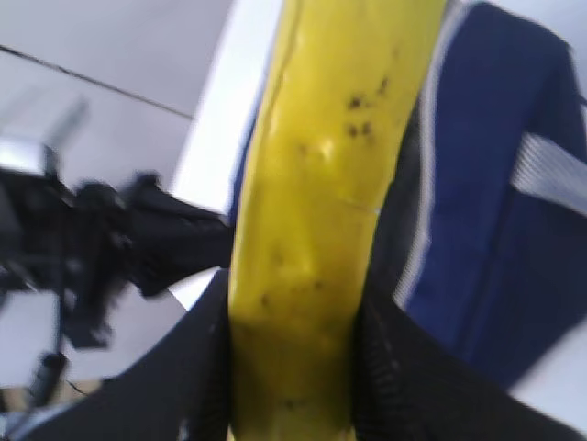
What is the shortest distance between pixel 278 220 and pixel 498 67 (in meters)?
0.196

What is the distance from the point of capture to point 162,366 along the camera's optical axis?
0.075 metres

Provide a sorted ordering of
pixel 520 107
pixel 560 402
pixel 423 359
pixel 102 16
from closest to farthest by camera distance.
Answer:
pixel 423 359 < pixel 520 107 < pixel 560 402 < pixel 102 16

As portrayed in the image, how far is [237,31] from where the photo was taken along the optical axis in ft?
2.057

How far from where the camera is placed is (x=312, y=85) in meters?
0.089

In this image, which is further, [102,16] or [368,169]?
[102,16]

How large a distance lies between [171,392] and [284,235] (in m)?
0.036

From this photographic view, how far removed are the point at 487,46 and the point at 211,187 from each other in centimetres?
44.9

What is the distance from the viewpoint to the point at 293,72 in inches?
3.51

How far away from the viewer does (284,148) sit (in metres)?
0.090

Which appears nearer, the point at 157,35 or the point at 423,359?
the point at 423,359

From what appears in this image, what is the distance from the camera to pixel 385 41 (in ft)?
0.289

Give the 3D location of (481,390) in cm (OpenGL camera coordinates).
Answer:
(2.8, -2.8, -6.7)

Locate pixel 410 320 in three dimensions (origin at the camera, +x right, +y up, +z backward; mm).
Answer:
(23, -23, -91)

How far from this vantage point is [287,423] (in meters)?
0.097

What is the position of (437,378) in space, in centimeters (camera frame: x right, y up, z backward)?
(2.2, -2.7, -7.1)

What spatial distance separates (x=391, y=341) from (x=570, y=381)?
0.955 feet

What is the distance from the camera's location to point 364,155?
91mm

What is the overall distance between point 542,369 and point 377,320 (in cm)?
28.6

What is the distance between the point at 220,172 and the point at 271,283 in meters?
0.535

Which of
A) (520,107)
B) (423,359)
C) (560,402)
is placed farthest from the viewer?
(560,402)

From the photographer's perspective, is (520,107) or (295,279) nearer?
(295,279)

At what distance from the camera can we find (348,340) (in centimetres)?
9.8
